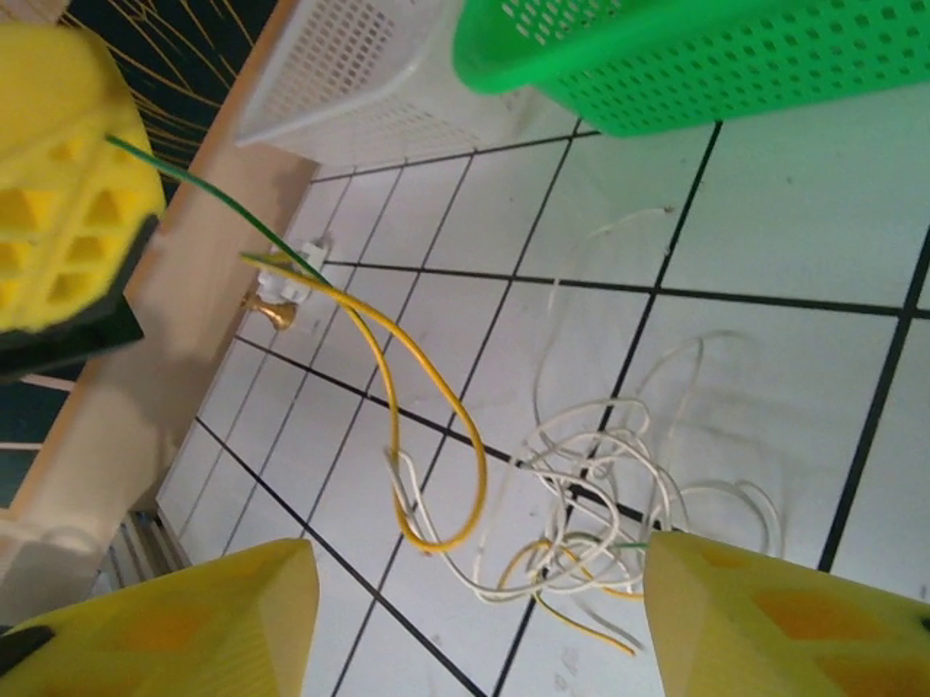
For a grab at the centre of this view, which way should the robot correct to get the green basket at 637,66, right or left? -> right
If I poke the green basket at 637,66 on its right side, will it slide toward the centre of the photo? -> yes
